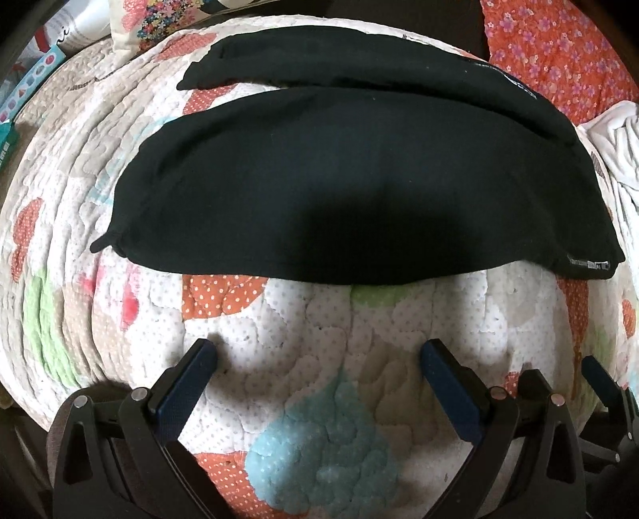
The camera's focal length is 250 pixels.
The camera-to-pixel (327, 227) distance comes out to 5 in.
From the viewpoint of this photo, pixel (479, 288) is 4 in away.
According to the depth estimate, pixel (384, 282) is 5 in from the camera.
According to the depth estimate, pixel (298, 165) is 5 in from the camera.
